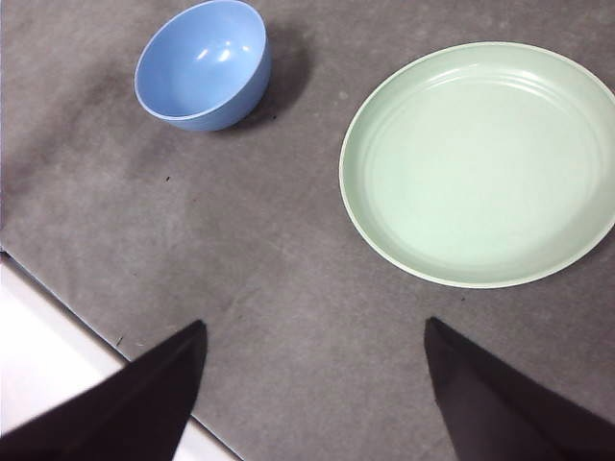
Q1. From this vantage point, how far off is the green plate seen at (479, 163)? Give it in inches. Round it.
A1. about 13 inches

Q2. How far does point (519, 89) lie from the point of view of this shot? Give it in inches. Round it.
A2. about 14 inches

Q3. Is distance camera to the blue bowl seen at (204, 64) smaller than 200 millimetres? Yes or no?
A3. no

